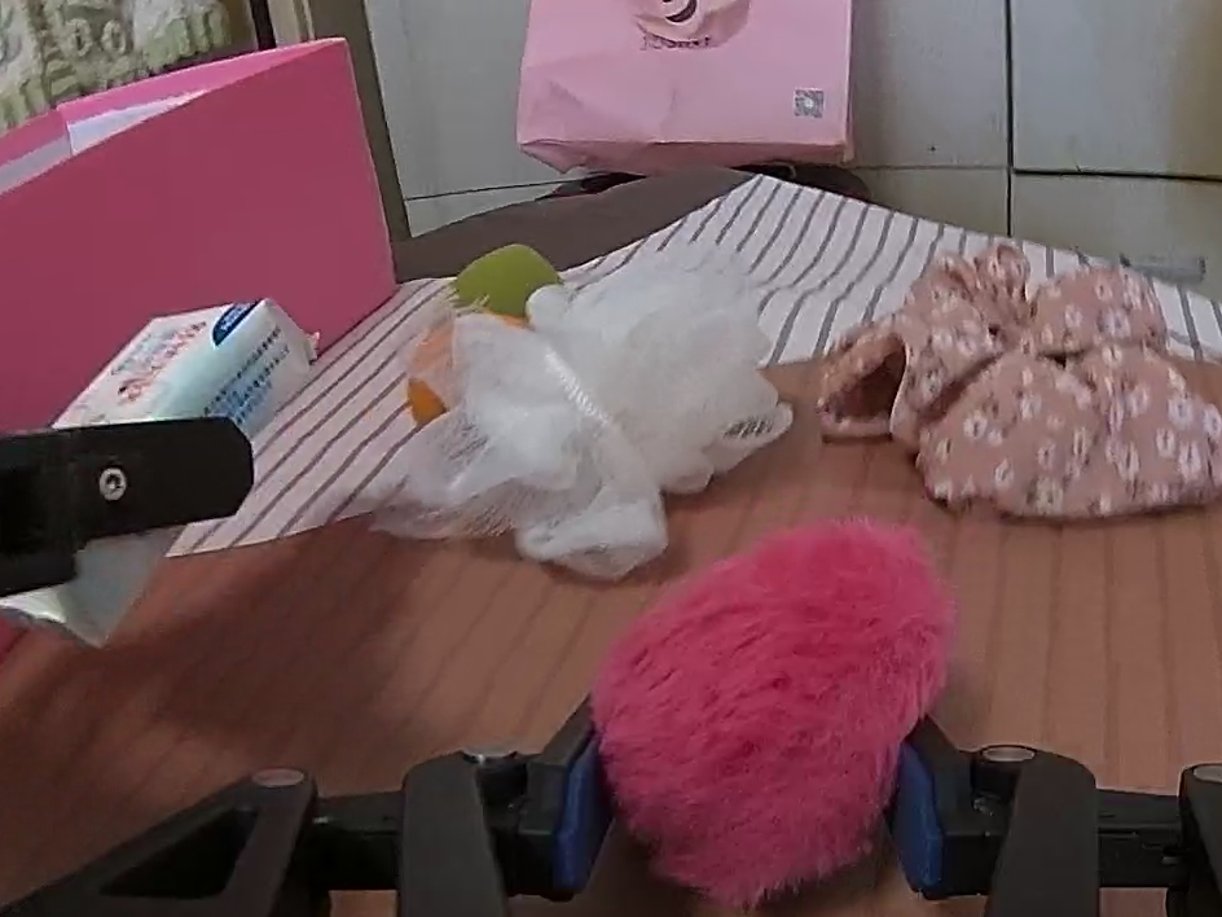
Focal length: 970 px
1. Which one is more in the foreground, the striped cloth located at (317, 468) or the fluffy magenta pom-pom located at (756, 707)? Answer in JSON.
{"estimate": "fluffy magenta pom-pom"}
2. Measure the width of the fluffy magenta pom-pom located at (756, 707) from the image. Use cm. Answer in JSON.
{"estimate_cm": 4.8}
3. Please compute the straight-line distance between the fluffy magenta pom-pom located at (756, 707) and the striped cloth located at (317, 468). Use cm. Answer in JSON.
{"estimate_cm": 20.6}
